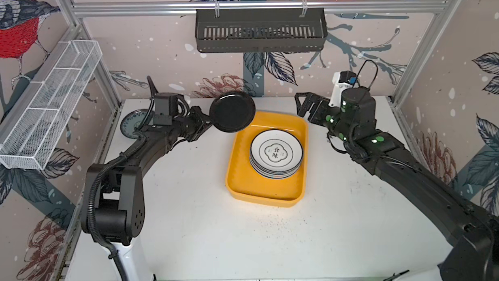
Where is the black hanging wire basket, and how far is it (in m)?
(303, 29), 0.953 m
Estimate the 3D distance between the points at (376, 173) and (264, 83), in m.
0.715
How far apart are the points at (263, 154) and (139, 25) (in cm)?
61.6
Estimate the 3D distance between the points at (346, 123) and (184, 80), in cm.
75.2
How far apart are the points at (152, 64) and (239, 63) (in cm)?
33.5
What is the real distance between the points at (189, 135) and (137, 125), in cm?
40.2
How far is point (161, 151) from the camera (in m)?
0.688
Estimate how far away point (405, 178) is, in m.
0.521
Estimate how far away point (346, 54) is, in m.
1.118
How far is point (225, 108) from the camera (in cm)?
95.5
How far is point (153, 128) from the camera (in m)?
0.731
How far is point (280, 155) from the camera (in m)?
1.004
